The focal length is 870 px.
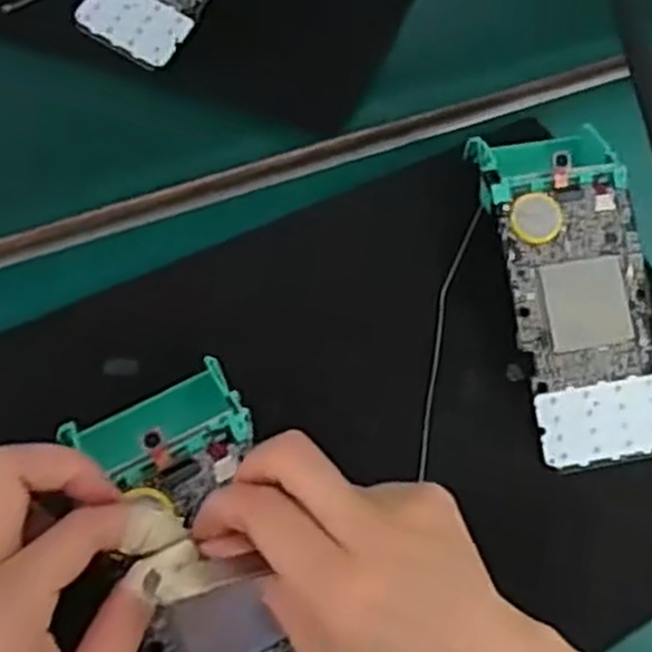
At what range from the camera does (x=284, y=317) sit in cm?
52.7

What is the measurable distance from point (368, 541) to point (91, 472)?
0.338 feet

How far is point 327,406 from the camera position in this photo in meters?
0.554

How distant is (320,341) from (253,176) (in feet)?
0.385

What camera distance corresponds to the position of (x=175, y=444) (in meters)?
0.354

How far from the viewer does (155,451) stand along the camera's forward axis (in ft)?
1.152

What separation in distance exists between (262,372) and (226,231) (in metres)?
0.096

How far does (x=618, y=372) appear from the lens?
401mm

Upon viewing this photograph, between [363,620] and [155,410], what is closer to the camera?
[363,620]

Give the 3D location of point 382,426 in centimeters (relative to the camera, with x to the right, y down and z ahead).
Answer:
(3.7, 6.2, 56.3)

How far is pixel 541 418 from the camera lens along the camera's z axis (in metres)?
0.399

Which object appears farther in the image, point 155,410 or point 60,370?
point 60,370

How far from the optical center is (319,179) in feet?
1.606

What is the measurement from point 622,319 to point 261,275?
0.208m

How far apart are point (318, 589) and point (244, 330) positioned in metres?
0.240

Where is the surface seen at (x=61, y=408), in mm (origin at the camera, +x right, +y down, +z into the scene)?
(-134, 41, 480)

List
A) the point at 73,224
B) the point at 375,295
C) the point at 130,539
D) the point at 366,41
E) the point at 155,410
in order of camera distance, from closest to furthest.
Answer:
the point at 130,539, the point at 155,410, the point at 73,224, the point at 375,295, the point at 366,41

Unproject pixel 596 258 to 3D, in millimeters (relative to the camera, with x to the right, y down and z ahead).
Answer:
(129, -32, 405)

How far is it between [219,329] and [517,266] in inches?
7.41

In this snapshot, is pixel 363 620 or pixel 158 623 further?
pixel 158 623

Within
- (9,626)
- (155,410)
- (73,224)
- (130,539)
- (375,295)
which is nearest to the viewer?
(9,626)

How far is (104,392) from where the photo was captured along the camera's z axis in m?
0.493

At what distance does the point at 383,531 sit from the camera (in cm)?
30.3
